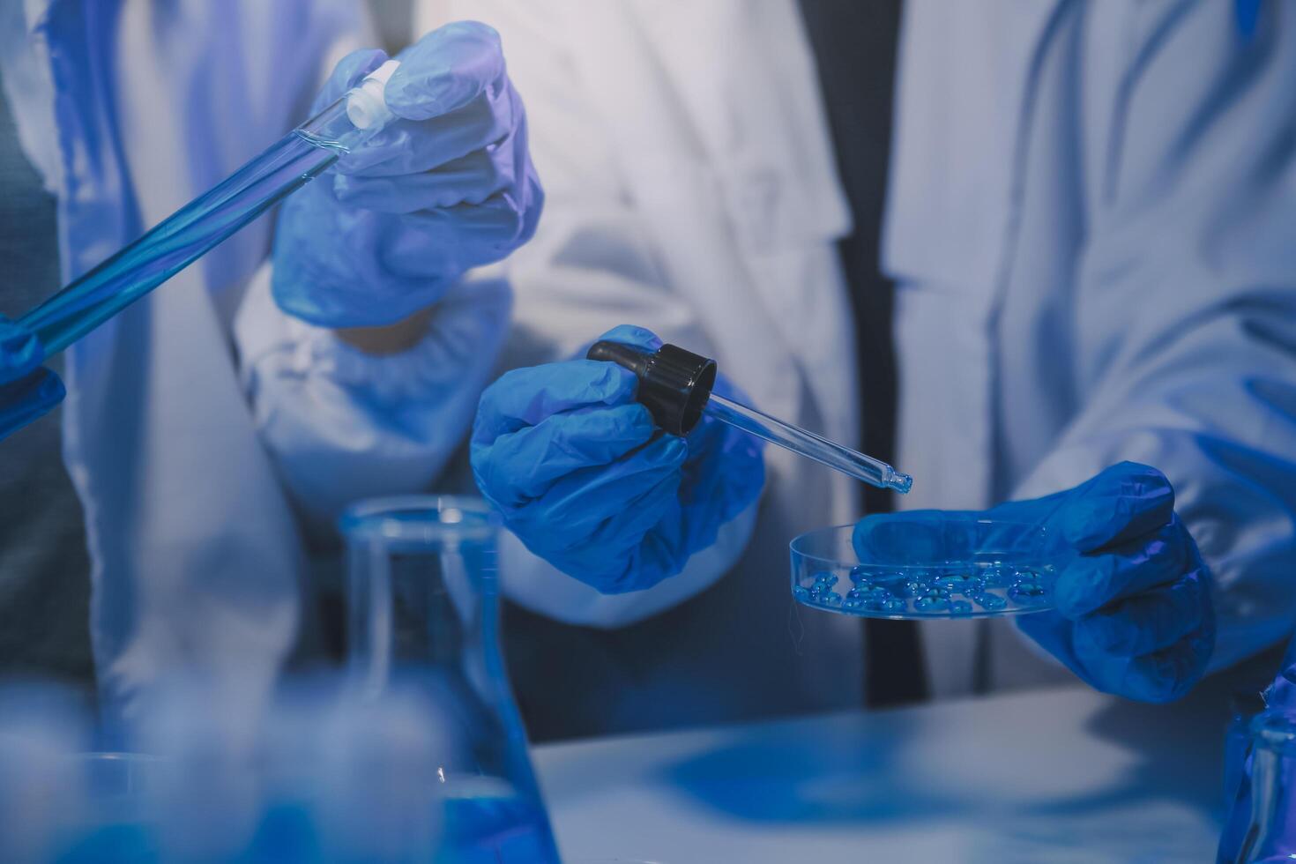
A ruler laid along the clear glass petri dish at <926, 570> would read about 3.5 inches.
The segment joining the blue nitrile glove at <1103, 579> and the clear glass petri dish at <926, 570> has a length of 2.5 inches.
